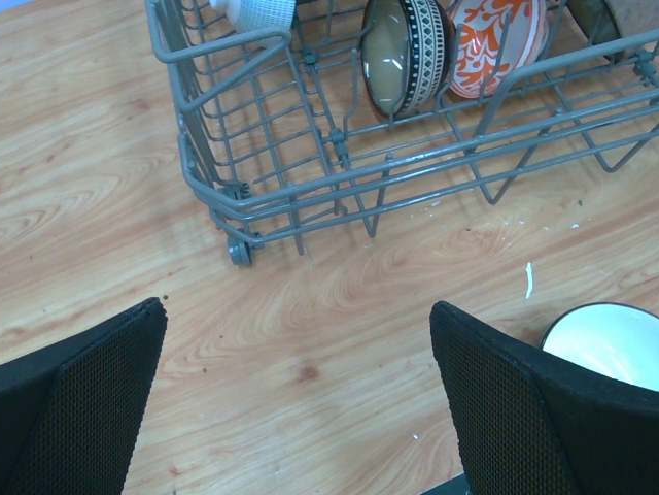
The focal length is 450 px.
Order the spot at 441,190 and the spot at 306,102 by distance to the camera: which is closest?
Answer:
The spot at 441,190
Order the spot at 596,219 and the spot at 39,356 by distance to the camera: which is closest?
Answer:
The spot at 39,356
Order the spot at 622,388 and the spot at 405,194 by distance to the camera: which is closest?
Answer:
The spot at 622,388
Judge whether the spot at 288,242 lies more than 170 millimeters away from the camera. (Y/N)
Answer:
Y
